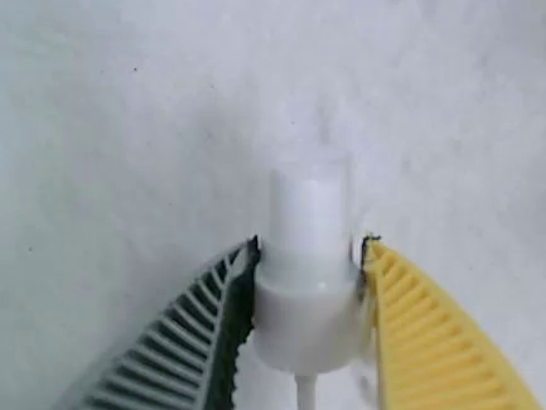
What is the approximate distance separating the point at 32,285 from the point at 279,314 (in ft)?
0.323

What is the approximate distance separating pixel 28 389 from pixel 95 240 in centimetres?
4.7

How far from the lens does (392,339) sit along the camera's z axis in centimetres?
10.3

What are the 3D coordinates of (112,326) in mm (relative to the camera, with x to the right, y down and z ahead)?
(-48, 36, 178)

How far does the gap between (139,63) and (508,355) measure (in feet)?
0.474

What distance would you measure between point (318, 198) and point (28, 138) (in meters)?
0.120

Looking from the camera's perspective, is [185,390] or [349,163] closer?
[185,390]

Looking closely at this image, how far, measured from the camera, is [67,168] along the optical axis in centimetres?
19.0

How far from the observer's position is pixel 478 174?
161 millimetres

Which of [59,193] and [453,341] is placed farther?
[59,193]

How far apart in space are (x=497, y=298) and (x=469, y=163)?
39 millimetres

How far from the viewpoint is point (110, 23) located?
197 millimetres

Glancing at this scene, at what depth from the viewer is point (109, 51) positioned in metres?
0.195

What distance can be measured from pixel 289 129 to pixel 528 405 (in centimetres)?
11.1

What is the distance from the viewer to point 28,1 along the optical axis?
20.5cm

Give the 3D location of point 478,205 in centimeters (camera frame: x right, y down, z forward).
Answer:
(5.9, 0.0, 16.0)

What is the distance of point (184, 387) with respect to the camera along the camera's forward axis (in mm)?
93

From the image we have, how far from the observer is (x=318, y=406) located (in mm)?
161

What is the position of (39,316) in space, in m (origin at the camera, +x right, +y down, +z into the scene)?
(-0.071, 0.034, 0.184)

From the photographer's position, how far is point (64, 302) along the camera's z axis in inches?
7.19

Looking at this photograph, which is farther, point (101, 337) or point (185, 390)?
point (101, 337)
